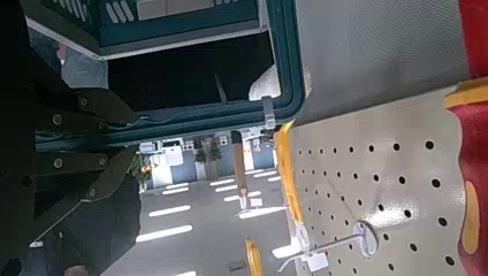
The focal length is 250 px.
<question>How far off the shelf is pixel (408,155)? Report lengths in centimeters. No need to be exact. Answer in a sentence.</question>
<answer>Pixel (408,155) is 3 centimetres above the shelf.</answer>
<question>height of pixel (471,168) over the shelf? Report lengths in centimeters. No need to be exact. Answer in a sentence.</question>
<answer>Measured up from the shelf, pixel (471,168) is at 11 centimetres.</answer>
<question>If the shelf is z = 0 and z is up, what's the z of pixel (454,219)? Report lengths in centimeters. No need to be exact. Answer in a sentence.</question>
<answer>Pixel (454,219) is 3 centimetres above the shelf.</answer>
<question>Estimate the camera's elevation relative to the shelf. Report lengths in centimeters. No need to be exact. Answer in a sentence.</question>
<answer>The camera is 21 centimetres above the shelf.</answer>
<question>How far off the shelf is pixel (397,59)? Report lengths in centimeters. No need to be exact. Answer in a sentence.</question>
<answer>Pixel (397,59) is 0 centimetres above the shelf.</answer>
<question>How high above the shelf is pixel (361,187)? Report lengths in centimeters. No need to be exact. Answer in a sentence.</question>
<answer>Relative to the shelf, the height of pixel (361,187) is 3 centimetres.</answer>
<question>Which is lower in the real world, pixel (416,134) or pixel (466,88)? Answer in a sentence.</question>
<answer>Of pixel (416,134) and pixel (466,88), pixel (416,134) is lower.</answer>
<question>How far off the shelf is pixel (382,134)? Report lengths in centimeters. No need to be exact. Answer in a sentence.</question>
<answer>Relative to the shelf, the height of pixel (382,134) is 3 centimetres.</answer>
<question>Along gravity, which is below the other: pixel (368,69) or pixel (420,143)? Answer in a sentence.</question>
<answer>Of pixel (368,69) and pixel (420,143), pixel (368,69) is lower.</answer>
